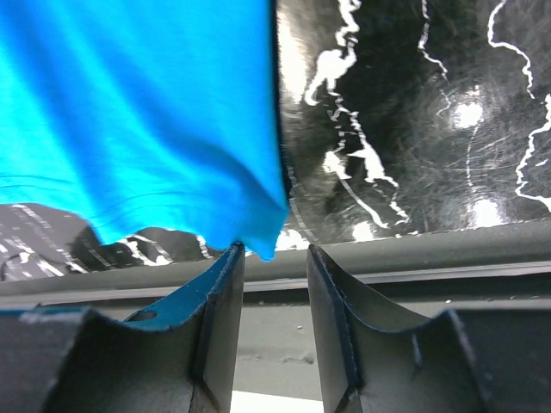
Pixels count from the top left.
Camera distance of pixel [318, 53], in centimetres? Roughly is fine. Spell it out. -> eleven centimetres
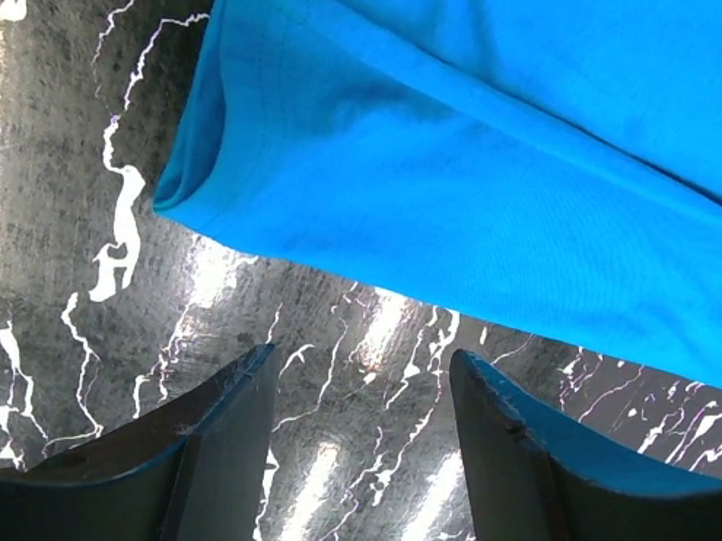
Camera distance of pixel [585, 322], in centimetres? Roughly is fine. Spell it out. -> twenty-nine centimetres
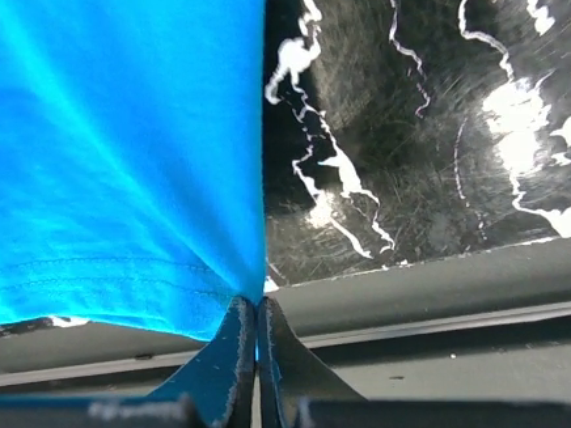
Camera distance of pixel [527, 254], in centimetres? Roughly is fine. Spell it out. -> seventeen centimetres
